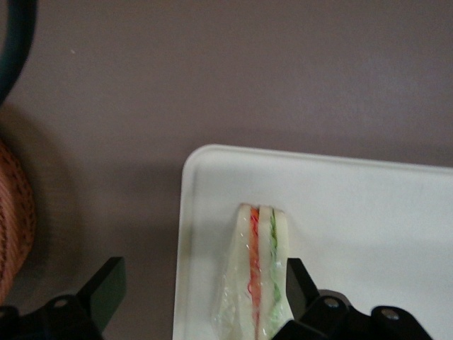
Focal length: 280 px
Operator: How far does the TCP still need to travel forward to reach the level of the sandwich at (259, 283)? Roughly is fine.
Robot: 4 inches
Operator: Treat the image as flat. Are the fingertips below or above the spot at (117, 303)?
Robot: Above
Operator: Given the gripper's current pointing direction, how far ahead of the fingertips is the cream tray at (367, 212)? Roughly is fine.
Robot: 4 inches
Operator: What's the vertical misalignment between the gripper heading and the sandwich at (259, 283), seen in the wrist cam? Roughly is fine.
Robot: 3 inches down
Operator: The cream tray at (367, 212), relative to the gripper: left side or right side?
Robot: Right
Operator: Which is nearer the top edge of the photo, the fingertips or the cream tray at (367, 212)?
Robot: The cream tray at (367, 212)
